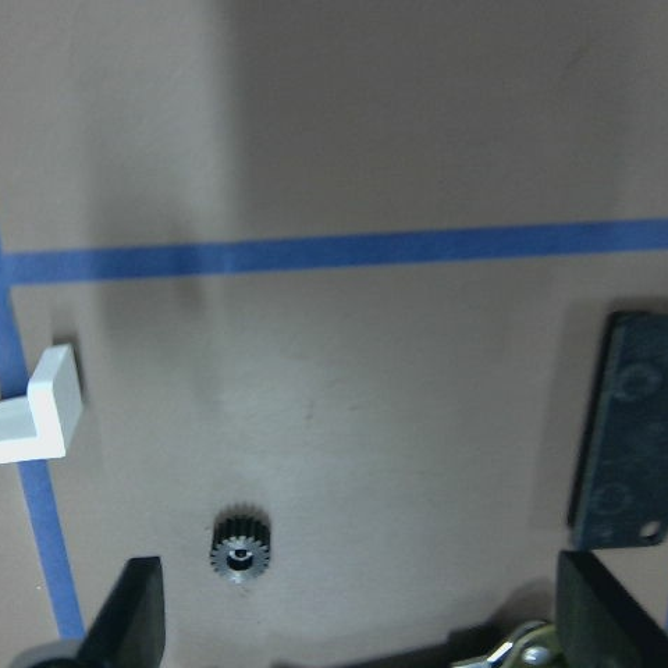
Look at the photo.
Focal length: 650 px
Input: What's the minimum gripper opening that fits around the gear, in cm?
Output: 2.0
